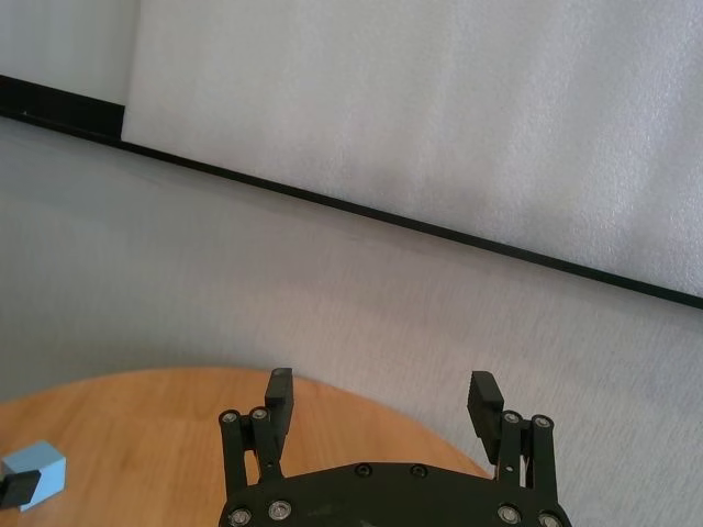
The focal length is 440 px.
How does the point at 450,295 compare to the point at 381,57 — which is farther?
the point at 450,295

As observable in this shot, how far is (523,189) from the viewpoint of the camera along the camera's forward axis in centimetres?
45.6

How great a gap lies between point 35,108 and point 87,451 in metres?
0.497

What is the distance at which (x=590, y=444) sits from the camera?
511 mm

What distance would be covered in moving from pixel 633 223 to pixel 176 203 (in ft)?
1.818

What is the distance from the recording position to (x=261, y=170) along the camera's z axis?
525mm

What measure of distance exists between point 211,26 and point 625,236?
0.514 m

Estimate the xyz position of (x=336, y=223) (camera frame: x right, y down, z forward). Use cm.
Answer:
(-1.8, -5.3, 54.2)

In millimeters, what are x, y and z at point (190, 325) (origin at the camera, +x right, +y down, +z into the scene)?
(-236, 88, 636)

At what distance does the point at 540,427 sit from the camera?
137 mm

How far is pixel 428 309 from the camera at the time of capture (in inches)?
20.94

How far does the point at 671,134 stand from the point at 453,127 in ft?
0.673

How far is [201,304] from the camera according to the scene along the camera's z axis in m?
0.623

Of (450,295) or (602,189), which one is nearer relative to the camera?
(602,189)

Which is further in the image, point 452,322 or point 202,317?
point 202,317

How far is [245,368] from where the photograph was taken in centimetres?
62.3

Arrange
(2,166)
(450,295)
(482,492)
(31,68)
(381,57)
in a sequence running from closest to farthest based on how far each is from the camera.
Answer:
(482,492) < (381,57) < (450,295) < (31,68) < (2,166)

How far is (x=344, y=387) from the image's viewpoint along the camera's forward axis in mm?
586

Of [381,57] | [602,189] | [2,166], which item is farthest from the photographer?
[2,166]

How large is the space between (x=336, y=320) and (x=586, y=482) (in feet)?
1.191

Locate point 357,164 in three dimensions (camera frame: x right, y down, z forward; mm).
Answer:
(7, -117, 498)

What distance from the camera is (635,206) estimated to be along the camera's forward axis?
0.429 meters

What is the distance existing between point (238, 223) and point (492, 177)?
32.5 cm
